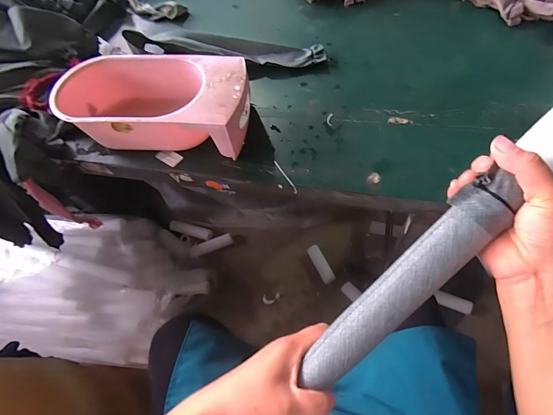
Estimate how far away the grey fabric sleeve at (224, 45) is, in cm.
59.8
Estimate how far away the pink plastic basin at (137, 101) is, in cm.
51.3
